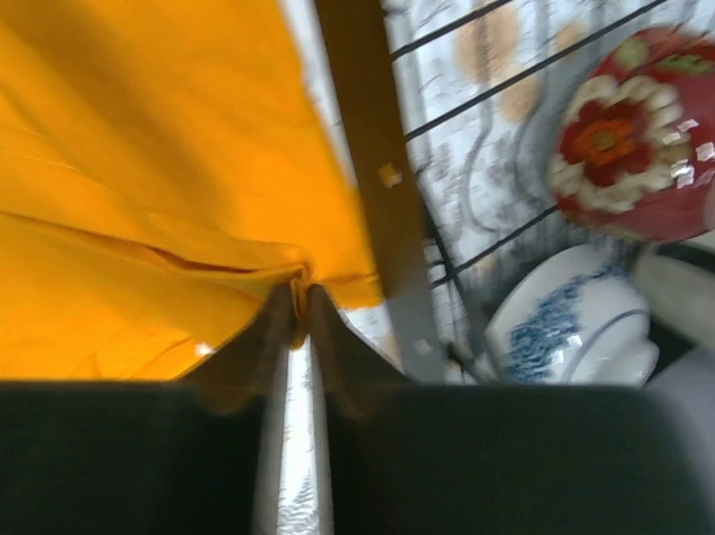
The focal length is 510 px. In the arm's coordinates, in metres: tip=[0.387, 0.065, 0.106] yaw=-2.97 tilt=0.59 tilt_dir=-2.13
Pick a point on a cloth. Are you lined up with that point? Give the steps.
Cloth: pixel (115, 169)
Spot straight below the gripper: (222, 197)
Offset right in the picture ≈ -0.041 m
Offset up in the picture ≈ 0.017 m
Picture right, in the arm's axes = (cos(yaw), sin(yaw)) = (cos(-2.97), sin(-2.97)) = (-0.985, -0.171)
Picture up, in the arm's axes = (-sin(yaw), cos(yaw)) = (0.171, -0.985)
Move = offset right · picture right + offset up · picture up = -0.041 · (-0.985, -0.171) + 0.017 · (0.171, -0.985) = (0.043, -0.010) m
New position = tip + move = (0.387, 0.065) + (0.043, -0.010) = (0.430, 0.055) m
Distance to move = √(0.043² + (-0.010)²) = 0.044 m
Lined up (within 0.02 m)? 0.044 ≥ 0.02, so no
